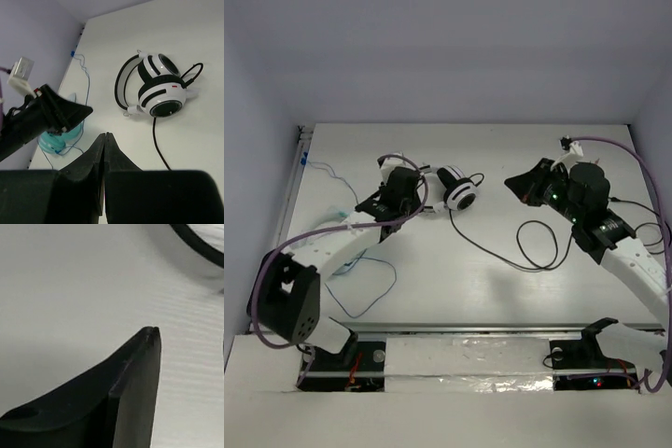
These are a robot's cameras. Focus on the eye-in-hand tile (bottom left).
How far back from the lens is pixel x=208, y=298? 25.5 cm from the camera.
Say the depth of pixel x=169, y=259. 25.2 cm.
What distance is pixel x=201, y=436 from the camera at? It's about 26.6 cm away.
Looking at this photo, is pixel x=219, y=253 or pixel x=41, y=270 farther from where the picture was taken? Pixel x=41, y=270 is further.
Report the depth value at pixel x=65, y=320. Approximately 25.7 cm.
